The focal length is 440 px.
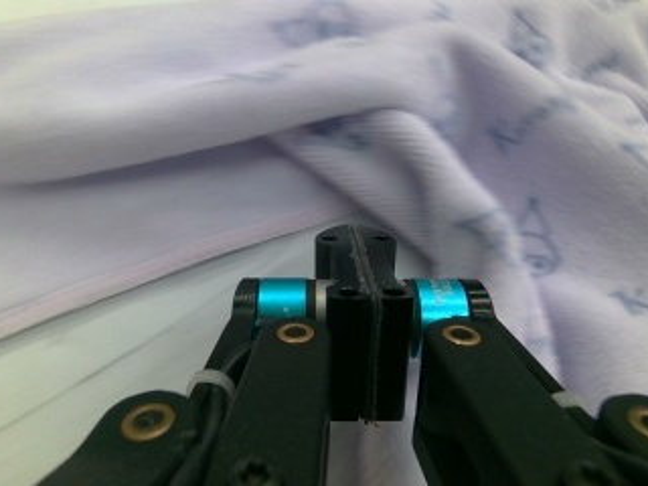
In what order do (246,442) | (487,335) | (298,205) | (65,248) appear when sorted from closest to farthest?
(246,442)
(487,335)
(65,248)
(298,205)

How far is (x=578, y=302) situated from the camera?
111mm

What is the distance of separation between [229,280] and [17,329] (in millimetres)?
52

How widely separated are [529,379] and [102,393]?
8.9 centimetres

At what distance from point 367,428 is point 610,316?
2.67 inches

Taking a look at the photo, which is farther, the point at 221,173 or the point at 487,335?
the point at 221,173

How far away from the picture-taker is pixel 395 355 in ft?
0.252

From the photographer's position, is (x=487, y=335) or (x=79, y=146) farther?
(x=79, y=146)

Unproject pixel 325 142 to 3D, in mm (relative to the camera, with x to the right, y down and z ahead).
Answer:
(0, -29, 128)

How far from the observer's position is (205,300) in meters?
0.114

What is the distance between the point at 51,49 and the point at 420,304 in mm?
126

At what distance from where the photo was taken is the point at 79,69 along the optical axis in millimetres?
124

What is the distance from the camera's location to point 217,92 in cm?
12.0

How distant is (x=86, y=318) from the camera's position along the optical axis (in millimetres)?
106

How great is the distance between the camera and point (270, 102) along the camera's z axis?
0.118 m

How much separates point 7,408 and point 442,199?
0.110 metres

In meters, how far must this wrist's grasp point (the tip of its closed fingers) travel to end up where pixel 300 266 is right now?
0.016

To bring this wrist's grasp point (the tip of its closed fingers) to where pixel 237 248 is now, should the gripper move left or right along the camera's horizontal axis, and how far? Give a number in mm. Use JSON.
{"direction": "left", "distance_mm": 30}

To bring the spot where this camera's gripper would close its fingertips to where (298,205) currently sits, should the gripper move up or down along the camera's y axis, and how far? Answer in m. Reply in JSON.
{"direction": "up", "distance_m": 0.019}

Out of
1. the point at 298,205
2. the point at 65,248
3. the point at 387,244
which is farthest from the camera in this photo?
the point at 298,205

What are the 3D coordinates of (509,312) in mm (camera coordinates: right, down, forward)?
(42, 16, 102)

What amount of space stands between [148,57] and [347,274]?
0.316 ft

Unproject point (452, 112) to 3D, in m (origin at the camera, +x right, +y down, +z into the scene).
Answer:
(0.040, -0.040, 0.137)

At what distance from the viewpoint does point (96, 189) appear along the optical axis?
125 millimetres

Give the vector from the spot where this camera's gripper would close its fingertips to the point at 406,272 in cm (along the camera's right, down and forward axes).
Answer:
(1.6, 0.0, 0.4)

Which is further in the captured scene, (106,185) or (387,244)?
(106,185)

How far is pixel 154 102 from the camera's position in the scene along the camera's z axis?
0.395 ft
